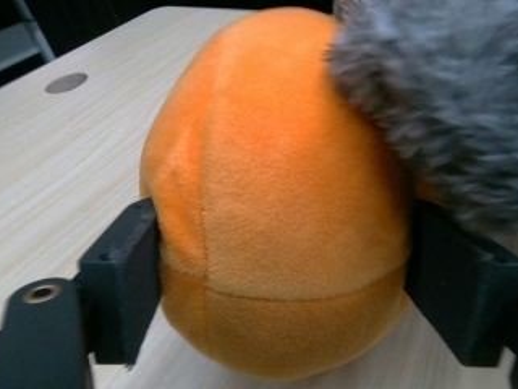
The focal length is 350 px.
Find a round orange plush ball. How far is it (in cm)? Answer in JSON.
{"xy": [272, 201], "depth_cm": 7.4}
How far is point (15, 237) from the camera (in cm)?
23.9
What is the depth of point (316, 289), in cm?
7.5
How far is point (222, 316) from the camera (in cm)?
7.8
